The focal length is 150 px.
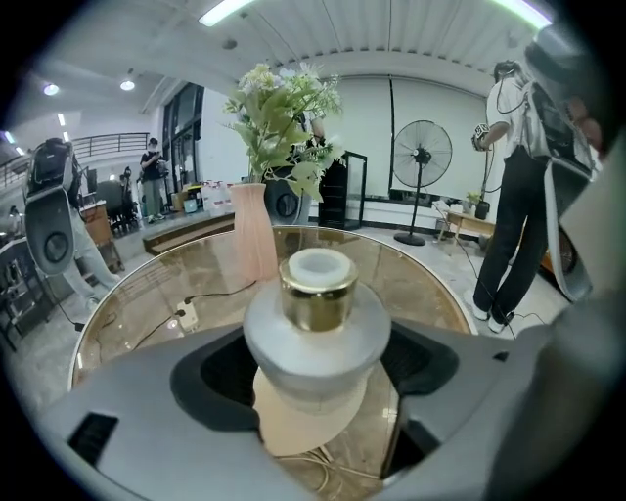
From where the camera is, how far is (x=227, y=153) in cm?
253.2

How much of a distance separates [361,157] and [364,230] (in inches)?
40.11

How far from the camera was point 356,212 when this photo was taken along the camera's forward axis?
2200mm

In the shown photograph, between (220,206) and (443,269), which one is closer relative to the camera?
(443,269)

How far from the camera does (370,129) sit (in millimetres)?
1839

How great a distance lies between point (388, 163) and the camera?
1955mm

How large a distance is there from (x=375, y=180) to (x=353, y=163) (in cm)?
56.6

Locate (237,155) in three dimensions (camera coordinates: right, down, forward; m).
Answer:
(-1.583, -1.964, 2.494)

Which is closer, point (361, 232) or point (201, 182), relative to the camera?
point (361, 232)

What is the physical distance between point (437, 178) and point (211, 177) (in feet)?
13.83

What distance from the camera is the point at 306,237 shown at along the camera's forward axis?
0.46 m

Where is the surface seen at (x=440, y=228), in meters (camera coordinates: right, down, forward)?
(1.898, -0.347, 1.828)

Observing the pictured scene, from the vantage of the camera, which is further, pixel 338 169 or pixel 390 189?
pixel 390 189

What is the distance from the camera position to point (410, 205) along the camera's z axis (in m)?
1.94

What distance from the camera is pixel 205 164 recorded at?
9.142 feet

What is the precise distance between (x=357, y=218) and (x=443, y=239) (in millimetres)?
1347

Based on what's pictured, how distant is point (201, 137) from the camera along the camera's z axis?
2.53 metres
